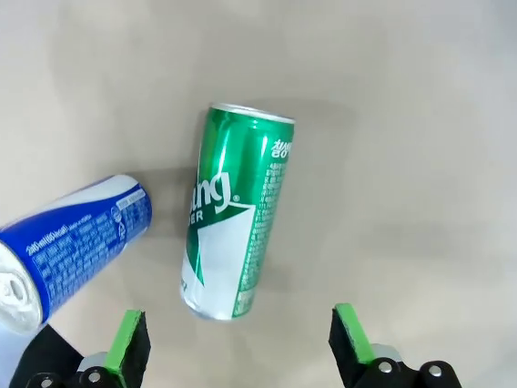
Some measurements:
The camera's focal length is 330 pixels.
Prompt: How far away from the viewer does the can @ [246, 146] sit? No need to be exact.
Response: roughly 17 centimetres

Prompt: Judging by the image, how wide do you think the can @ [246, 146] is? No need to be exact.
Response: roughly 5 centimetres

